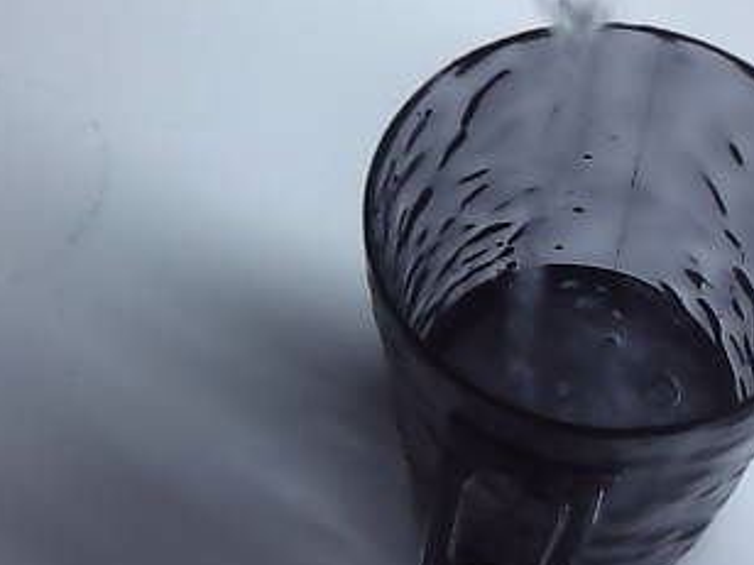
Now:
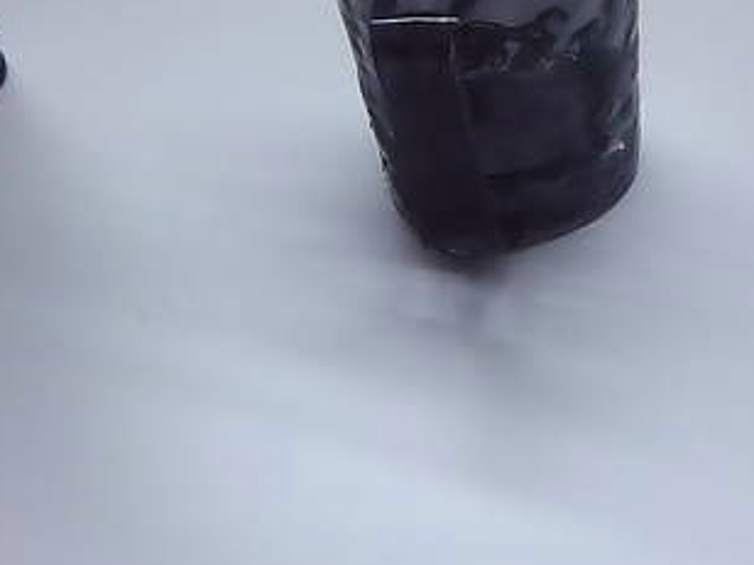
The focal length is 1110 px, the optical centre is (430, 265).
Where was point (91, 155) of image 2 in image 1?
[56, 260]
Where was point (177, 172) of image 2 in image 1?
[159, 326]
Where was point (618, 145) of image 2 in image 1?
[710, 517]
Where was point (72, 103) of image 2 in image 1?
[40, 151]
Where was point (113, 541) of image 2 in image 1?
out of view
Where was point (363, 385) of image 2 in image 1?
out of view
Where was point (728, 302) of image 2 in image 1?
out of view
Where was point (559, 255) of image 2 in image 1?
out of view
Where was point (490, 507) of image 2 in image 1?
out of view
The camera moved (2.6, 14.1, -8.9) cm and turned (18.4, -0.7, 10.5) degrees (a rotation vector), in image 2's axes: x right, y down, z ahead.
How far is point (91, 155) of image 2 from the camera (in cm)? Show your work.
Match in image 1: (56, 260)
Lens distortion: small
With the camera's turn undone = (56, 260) rotated by (-18.4, 0.7, -10.5) degrees = (88, 699)
Disparity in y = 699 - 155 = 544 px
Pixels from centre = 699 - 265 = 434 px
Depth = (focal length * move down - pixels from centre * move ahead) / disparity = (1110 * 14.1 - 434 * (-8.9)) / 544 = (15651 - (-3862.6)) / 544 = 19513.6 / 544 = 35.9 cm
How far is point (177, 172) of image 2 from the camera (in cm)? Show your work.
Match in image 1: (159, 326)
Lens distortion: small
With the camera's turn undone = (159, 326) rotated by (-18.4, 0.7, -10.5) degrees = (203, 754)
Disparity in y = 754 - 172 = 582 px
Pixels from centre = 754 - 265 = 489 px
Depth = (focal length * move down - pixels from centre * move ahead) / disparity = (1110 * 14.1 - 489 * (-8.9)) / 582 = (15651 - (-4352.1)) / 582 = 20003.1 / 582 = 34.4 cm
